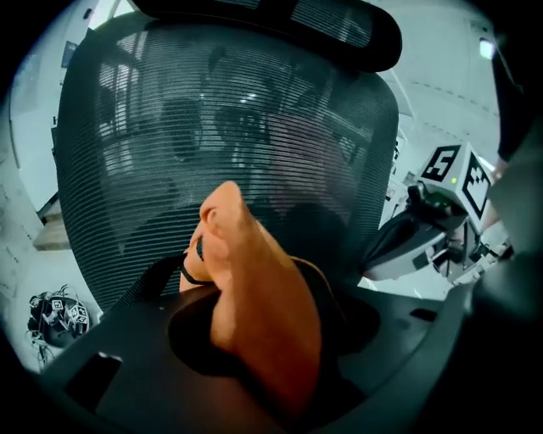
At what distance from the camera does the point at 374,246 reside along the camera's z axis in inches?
5.77

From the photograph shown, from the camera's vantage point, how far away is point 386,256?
11.4 cm

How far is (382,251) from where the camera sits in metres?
0.127

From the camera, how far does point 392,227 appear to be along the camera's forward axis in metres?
0.141

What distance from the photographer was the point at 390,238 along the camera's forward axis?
13.2 centimetres

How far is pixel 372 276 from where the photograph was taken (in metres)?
0.116

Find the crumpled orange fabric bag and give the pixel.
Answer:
[254, 288]
